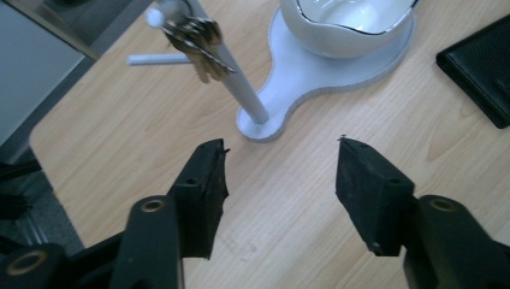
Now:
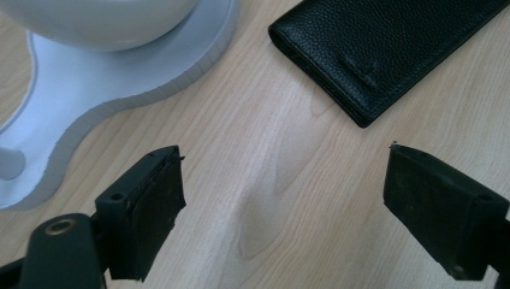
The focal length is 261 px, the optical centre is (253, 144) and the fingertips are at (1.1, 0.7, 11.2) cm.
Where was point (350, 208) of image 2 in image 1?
[482, 178]
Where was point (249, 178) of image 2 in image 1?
[409, 148]
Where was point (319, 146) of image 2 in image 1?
[463, 136]
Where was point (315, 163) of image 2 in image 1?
[459, 146]
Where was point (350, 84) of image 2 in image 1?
[498, 98]
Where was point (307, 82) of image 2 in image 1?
[459, 92]
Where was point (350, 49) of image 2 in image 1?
[502, 75]
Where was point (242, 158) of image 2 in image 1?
[405, 135]
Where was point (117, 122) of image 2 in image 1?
[320, 100]
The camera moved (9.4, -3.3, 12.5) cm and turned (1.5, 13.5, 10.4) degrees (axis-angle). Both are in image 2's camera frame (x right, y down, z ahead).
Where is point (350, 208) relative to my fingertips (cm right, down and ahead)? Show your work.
Match in image 1: (482, 178)
Lens distortion: small
Corrected for the turn = (482, 178) rotated by (-1.5, -13.5, -10.4) degrees = (393, 149)
Shift in y = 149 - 208 = -59 px
Pixels from centre = 149 - 144 = 5 px
Depth = (focal length * move down - pixels from centre * move ahead) / shift = (261 * (-3.3) - 5 * 12.5) / (-59) = (-861.3 - 62.5) / (-59) = -923.8 / (-59) = 15.7 cm
Right of the camera = (x - centre x) * depth / focal length = (350 - 253) * 15.7 / 261 = 5.8 cm
Down from the camera = (y - centre y) * depth / focal length = (208 - 144) * 15.7 / 261 = 3.8 cm
Offset = (right, down, depth) - fingertips = (5.8, 3.8, 15.7) - (1.1, 0.7, 11.2) = (4.7, 3.1, 4.5) cm
Is that point where the fingertips would close? no
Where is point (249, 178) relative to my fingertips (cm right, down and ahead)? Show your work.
Match in image 1: (409, 148)
Lens distortion: small
Corrected for the turn = (409, 148) rotated by (-1.5, -13.5, -10.4) degrees = (334, 134)
Shift in x = 334 - 249 = 85 px
Pixels from centre = 334 - 253 = 81 px
Depth = (focal length * move right - pixels from centre * move ahead) / shift = (261 * 9.4 - 81 * 12.5) / 85 = (2453.4 - 1012.5) / 85 = 1440.9 / 85 = 17.0 cm
Right of the camera = (x - centre x) * depth / focal length = (249 - 253) * 17.0 / 261 = -0.3 cm
Down from the camera = (y - centre y) * depth / focal length = (178 - 144) * 17.0 / 261 = 2.2 cm
Offset = (right, down, depth) - fingertips = (-0.3, 2.2, 17.0) - (1.1, 0.7, 11.2) = (-1.4, 1.5, 5.8) cm
Is that point where the fingertips would close? no
